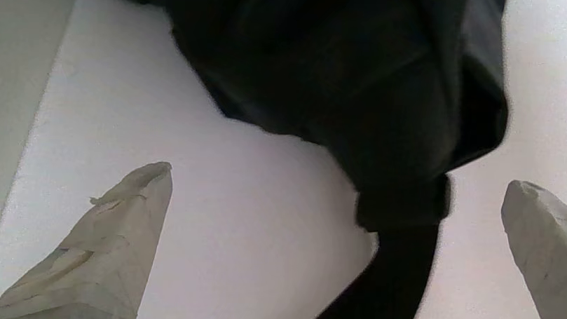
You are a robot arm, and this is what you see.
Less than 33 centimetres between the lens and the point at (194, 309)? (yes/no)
Yes.
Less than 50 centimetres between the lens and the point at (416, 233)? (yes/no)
Yes.
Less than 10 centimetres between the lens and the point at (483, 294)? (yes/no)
No.
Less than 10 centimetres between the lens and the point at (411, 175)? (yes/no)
No.
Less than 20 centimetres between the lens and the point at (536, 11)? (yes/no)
No.
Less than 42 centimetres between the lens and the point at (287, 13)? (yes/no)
Yes.
